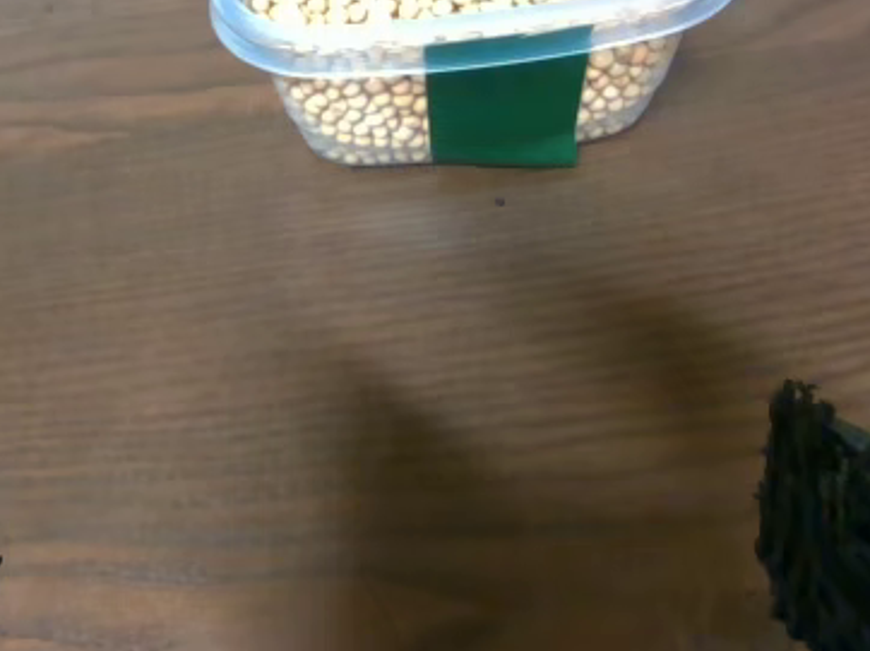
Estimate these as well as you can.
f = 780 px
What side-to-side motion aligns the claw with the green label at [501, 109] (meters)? Something like 0.044m right.
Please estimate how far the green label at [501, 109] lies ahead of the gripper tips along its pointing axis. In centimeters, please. Approx. 15.9cm.
